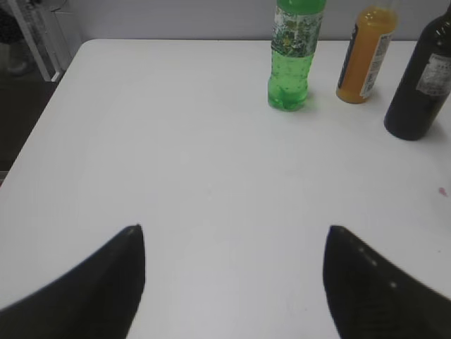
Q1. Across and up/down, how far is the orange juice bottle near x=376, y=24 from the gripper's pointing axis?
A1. right 0.175 meters, then up 0.078 meters

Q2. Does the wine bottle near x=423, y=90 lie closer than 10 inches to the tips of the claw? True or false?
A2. false

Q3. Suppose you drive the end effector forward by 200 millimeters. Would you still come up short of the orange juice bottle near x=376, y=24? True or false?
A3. true

